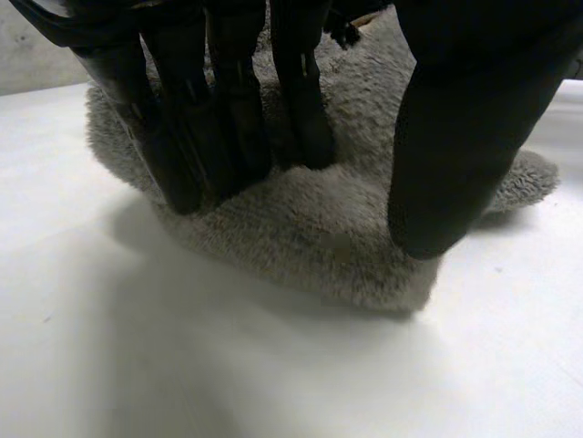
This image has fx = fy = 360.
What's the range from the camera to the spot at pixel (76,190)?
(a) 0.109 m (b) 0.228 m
b
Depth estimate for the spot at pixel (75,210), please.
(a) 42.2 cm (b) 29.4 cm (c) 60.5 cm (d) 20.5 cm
d
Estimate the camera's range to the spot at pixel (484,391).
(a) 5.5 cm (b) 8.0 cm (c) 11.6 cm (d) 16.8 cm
c
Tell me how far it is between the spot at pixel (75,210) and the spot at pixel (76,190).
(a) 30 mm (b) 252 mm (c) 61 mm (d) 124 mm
a
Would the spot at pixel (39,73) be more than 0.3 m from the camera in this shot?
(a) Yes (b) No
a
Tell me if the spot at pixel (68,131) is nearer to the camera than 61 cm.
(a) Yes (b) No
a
